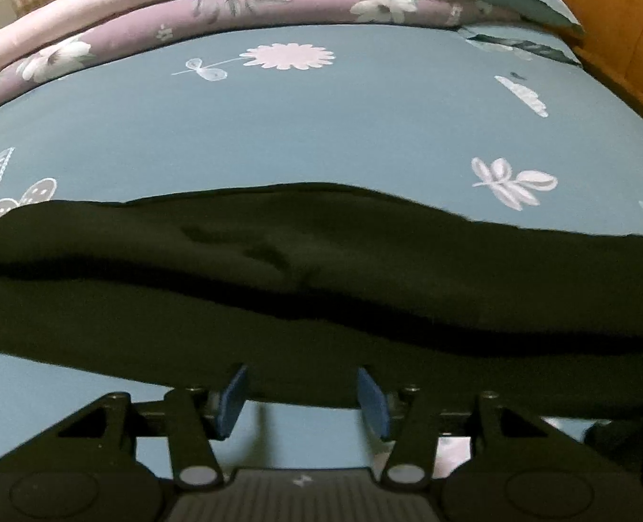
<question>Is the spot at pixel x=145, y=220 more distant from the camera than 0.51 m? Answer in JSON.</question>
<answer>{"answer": false}</answer>
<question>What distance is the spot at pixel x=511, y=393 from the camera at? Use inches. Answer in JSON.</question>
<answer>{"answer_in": 7.6}</answer>
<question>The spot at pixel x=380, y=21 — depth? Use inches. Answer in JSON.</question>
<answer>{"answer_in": 26.9}</answer>
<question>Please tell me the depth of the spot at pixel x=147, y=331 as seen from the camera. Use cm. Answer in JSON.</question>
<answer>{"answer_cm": 20.8}</answer>
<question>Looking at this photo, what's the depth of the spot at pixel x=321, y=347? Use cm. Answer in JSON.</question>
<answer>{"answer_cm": 21.1}</answer>
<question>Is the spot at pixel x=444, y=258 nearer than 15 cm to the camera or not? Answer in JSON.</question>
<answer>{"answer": false}</answer>
